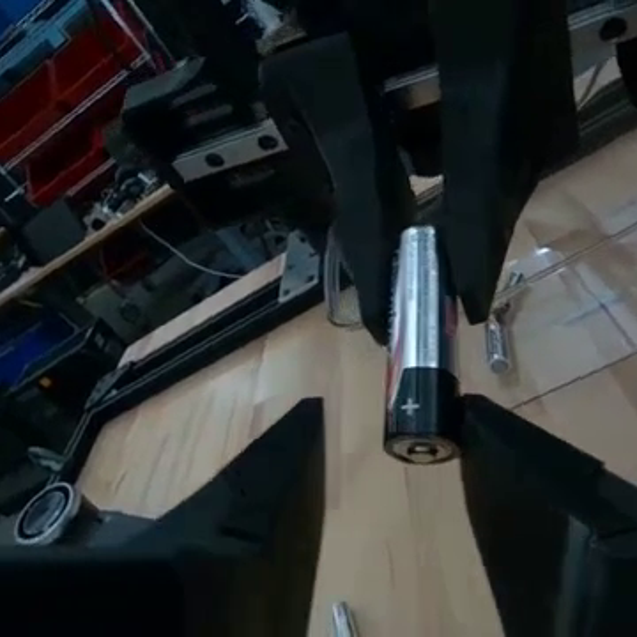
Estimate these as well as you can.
How broad is the silver-and-black battery at pixel x=422, y=383?
around 1.1cm
How far back from the lens is the silver-and-black battery at pixel x=422, y=383?
around 10.1cm
